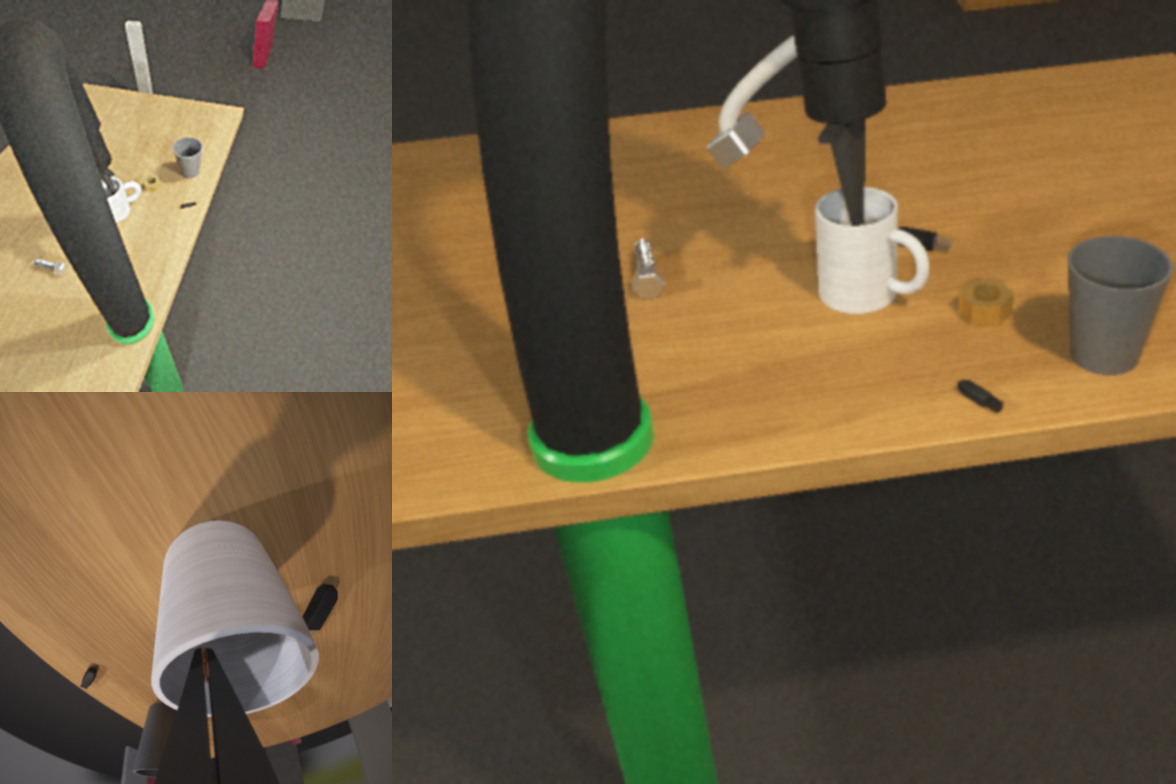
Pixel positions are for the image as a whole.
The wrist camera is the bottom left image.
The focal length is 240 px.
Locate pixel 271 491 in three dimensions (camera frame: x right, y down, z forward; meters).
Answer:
(0.044, -0.054, 0.125)

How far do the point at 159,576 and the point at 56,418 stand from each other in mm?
116

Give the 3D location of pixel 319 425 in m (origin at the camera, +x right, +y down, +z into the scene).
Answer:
(0.071, -0.089, 0.101)

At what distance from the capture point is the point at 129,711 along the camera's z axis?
0.281m

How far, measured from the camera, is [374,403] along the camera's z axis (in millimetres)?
87

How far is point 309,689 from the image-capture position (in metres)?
0.269

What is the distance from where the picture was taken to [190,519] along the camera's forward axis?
0.437 feet

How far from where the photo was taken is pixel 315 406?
3.70 inches

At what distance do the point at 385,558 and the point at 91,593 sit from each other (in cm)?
23.3

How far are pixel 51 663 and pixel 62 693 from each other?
181.3cm

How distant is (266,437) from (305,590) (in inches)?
4.38

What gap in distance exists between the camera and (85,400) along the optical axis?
0.287 feet

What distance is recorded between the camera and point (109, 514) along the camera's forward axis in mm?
128

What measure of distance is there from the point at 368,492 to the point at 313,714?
35.0 centimetres

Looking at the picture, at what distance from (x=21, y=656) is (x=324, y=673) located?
68.62 inches

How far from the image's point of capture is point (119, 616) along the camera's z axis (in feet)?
0.577

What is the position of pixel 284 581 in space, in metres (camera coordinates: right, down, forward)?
(0.063, -0.005, 0.163)

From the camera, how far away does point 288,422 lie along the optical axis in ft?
0.330
